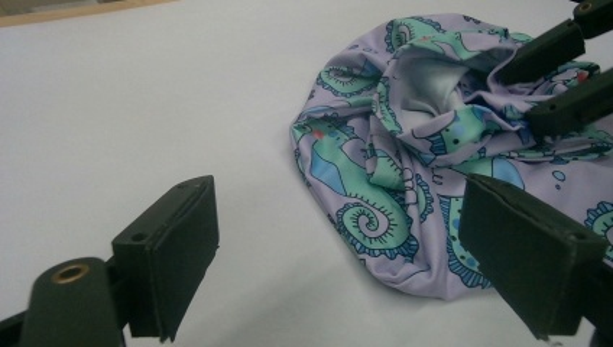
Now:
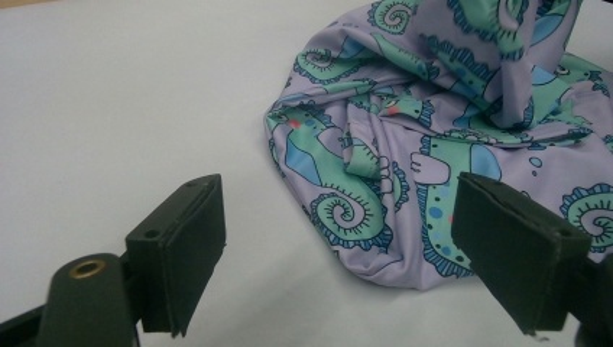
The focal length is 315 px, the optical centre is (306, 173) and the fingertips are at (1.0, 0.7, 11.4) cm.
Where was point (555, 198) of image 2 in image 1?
[580, 212]
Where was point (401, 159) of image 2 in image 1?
[423, 172]
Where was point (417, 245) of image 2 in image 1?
[442, 255]
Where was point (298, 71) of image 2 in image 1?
[321, 85]
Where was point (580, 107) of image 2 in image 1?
[601, 122]
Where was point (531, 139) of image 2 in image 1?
[553, 153]
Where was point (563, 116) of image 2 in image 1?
[586, 132]
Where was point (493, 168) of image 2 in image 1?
[516, 181]
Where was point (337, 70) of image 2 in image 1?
[359, 84]
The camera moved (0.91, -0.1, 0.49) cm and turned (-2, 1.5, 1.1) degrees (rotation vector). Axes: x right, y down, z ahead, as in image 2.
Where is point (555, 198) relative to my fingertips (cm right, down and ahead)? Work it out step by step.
Same point in image 1: (580, 212)
Lens distortion: small
Corrected for the turn = (580, 212) rotated by (2, -1.5, -1.1) degrees = (566, 195)
Disparity in x = 566 - 555 = 11 px
Pixels from centre = 566 - 306 = 260 px
Depth = (focal length * move right - pixels from centre * move ahead) / disparity = (315 * 0.91 - 260 * 0.49) / 11 = (286.65 - 127.4) / 11 = 159.25 / 11 = 14.5 cm
Right of the camera = (x - centre x) * depth / focal length = (555 - 306) * 14.5 / 315 = 11.5 cm
Down from the camera = (y - centre y) * depth / focal length = (198 - 173) * 14.5 / 315 = 1.2 cm
Offset = (right, down, depth) - fingertips = (11.5, 1.2, 14.5) - (1.0, 0.7, 11.4) = (10.5, 0.5, 3.1) cm
Between the fingers? no
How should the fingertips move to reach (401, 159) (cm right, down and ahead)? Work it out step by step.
Same point in image 1: (423, 172)
Lens distortion: small
Corrected for the turn = (423, 172) rotated by (2, -1.5, -1.1) degrees = (414, 159)
Disparity in x = 414 - 401 = 13 px
Pixels from centre = 414 - 306 = 108 px
Depth = (focal length * move right - pixels from centre * move ahead) / disparity = (315 * 0.91 - 108 * 0.49) / 13 = (286.65 - 52.92) / 13 = 233.73 / 13 = 18.0 cm
Right of the camera = (x - centre x) * depth / focal length = (401 - 306) * 18.0 / 315 = 5.4 cm
Down from the camera = (y - centre y) * depth / focal length = (159 - 173) * 18.0 / 315 = -0.8 cm
Offset = (right, down, depth) - fingertips = (5.4, -0.8, 18.0) - (1.0, 0.7, 11.4) = (4.4, -1.5, 6.6) cm
Between the fingers? no
